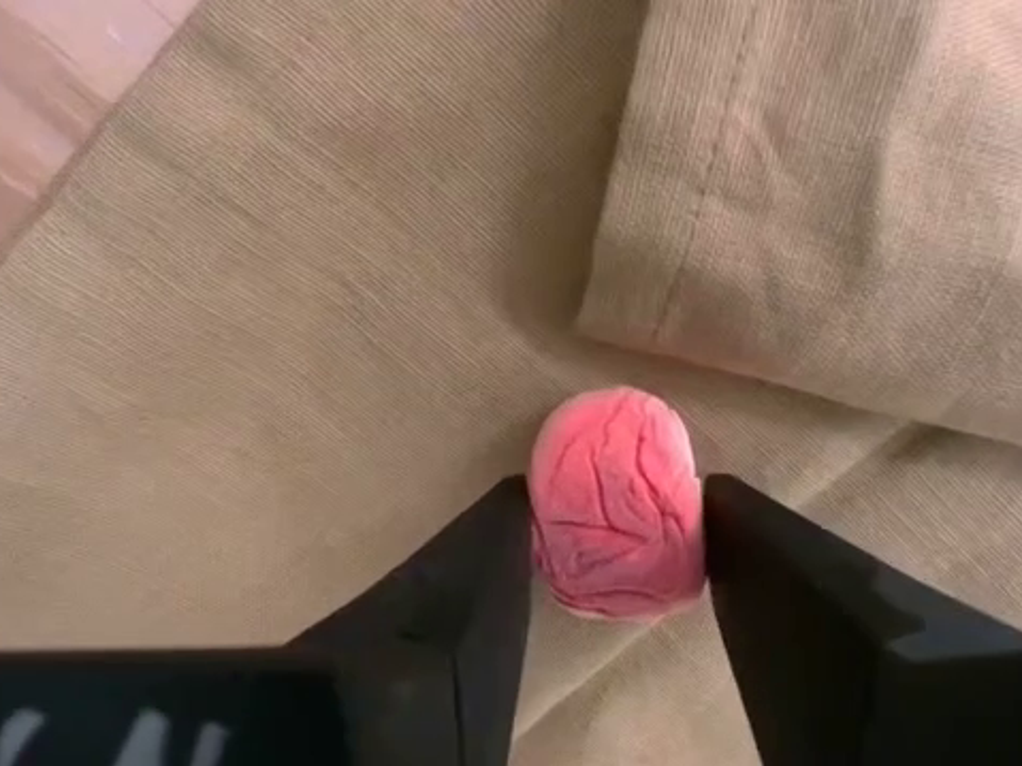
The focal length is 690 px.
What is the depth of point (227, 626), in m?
0.117
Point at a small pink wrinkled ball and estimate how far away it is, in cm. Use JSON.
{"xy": [613, 461], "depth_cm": 9.7}
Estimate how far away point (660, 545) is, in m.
0.096
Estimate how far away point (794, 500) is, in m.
0.118
